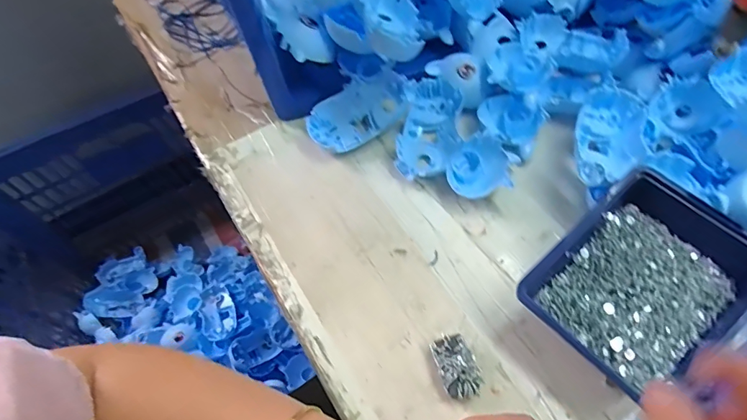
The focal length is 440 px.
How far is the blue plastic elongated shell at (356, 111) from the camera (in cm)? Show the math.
Edges: (316, 142), (406, 78)
True span ≈ 12.4 cm
Span in the image = √((406 − 316)² + (142 − 78)²) = 110 px
Distance from the camera = focal length × true span / span in the image = 440 × 12.4 / 110 = 49.6 cm
